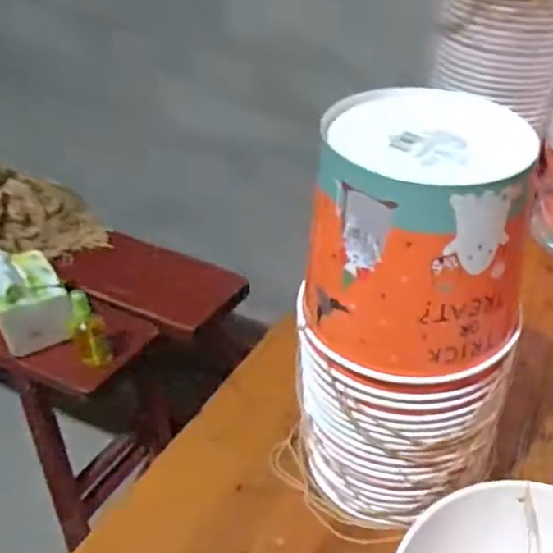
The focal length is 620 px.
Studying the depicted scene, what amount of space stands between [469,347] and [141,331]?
714 mm

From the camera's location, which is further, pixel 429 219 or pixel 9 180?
pixel 9 180

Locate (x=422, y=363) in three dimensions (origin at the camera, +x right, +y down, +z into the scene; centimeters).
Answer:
(9.7, 5.8, 38.9)

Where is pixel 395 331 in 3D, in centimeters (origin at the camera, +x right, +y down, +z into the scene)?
(7.6, 3.6, 37.4)

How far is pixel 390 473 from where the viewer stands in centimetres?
45.6

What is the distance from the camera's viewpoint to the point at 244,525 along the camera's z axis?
19.32 inches

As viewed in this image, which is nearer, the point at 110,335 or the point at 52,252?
the point at 110,335

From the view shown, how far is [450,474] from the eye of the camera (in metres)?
0.45

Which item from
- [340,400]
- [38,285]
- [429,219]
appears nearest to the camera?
[429,219]

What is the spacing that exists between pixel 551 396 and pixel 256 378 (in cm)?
30.2

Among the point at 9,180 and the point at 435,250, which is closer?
the point at 435,250

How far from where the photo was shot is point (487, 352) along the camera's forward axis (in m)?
0.40

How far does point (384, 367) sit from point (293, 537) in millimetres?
185

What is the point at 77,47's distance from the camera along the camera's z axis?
45.03 inches

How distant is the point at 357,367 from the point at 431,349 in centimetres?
5.2

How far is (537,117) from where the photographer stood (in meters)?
0.74

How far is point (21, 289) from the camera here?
94.3 cm

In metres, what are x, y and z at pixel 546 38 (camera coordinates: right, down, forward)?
(0.306, -0.261, 0.683)

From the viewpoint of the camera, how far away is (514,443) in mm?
540

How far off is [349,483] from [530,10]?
0.53 metres

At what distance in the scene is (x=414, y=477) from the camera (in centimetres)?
45.5

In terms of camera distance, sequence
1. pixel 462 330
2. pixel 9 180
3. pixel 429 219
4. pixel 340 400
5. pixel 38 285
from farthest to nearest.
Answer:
pixel 9 180 > pixel 38 285 > pixel 340 400 > pixel 462 330 > pixel 429 219

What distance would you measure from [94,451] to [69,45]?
0.67 m
